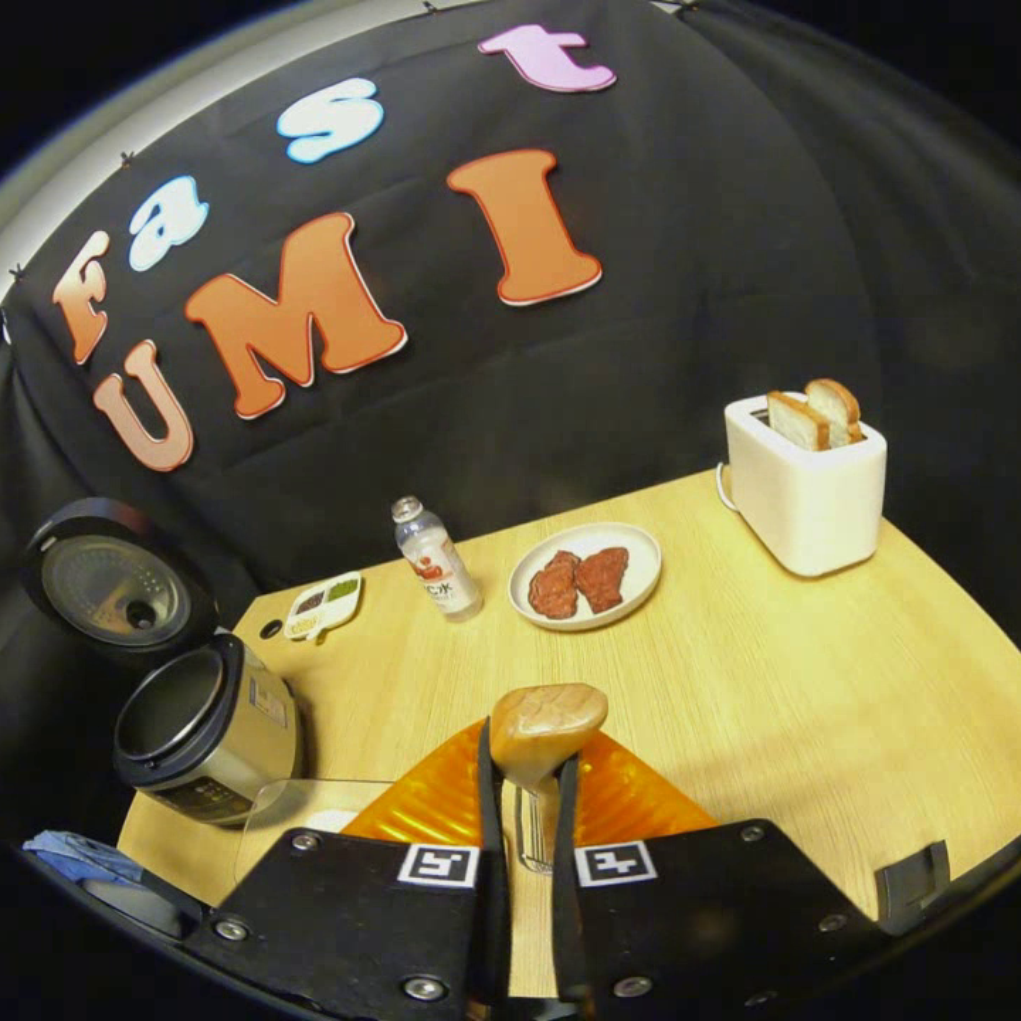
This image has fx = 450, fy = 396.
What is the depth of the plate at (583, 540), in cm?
58.6
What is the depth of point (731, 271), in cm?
54.8
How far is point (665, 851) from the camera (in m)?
0.061
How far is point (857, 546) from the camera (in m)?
0.378
